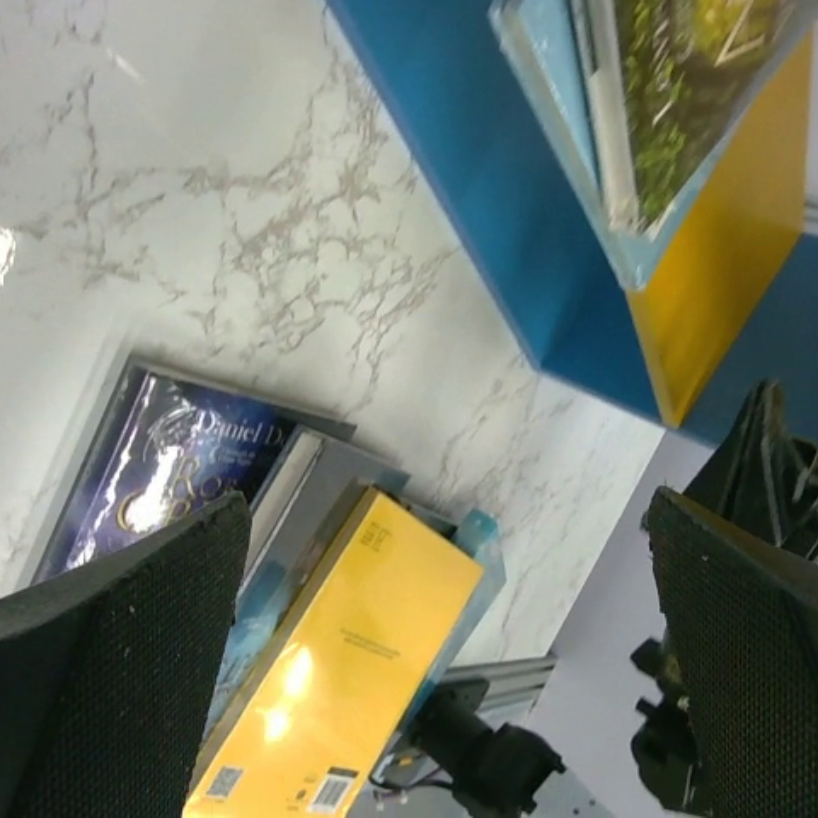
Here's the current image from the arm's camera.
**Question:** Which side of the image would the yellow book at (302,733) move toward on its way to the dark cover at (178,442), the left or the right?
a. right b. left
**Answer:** b. left

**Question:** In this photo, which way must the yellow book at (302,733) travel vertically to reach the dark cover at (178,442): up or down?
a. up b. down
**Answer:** a. up

